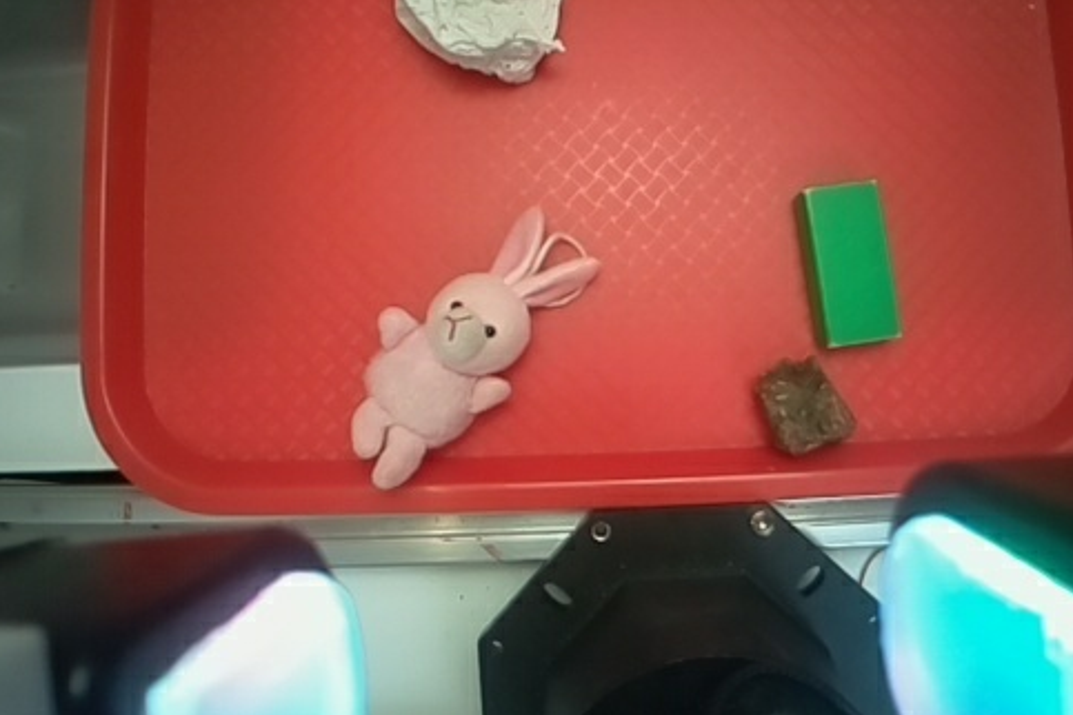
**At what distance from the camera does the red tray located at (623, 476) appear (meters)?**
0.27 meters

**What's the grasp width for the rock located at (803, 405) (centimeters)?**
3 centimeters

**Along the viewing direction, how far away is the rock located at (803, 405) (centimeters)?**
27 centimeters

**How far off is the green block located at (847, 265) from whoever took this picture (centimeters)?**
28 centimeters

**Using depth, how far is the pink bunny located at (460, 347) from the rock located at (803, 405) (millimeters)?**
124 millimeters

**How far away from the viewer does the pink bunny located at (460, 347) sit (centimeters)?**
26 centimeters

